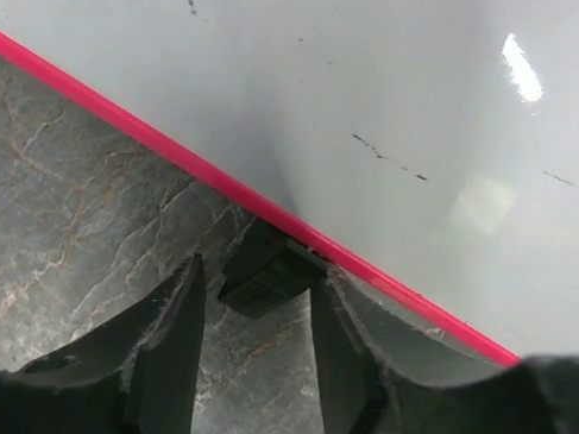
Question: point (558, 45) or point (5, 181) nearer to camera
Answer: point (5, 181)

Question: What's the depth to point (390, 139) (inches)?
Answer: approx. 6.4 inches

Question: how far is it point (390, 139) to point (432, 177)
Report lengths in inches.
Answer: approx. 0.8 inches

